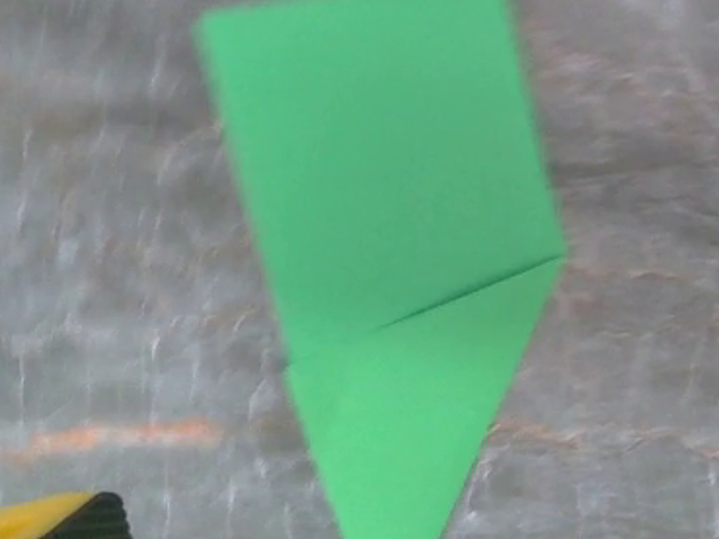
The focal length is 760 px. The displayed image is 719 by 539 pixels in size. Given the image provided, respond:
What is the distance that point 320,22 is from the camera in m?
0.252

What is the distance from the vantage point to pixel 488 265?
0.241m

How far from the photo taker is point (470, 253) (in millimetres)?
241

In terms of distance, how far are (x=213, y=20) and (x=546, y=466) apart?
0.586 feet

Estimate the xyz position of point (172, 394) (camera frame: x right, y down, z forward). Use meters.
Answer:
(-0.056, 0.038, 0.240)

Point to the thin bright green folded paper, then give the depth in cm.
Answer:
[390, 273], 24.1 cm

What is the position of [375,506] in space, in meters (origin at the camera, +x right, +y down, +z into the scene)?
(0.005, 0.072, 0.233)

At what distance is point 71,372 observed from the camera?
24.2 cm

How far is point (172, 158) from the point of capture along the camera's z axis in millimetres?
249

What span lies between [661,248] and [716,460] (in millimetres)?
70

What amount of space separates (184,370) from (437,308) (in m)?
0.080

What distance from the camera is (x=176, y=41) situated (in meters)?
0.254

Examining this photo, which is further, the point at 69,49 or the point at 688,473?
the point at 69,49

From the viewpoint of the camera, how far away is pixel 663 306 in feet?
0.785

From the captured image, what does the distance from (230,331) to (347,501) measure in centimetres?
6.3

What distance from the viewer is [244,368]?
240 mm
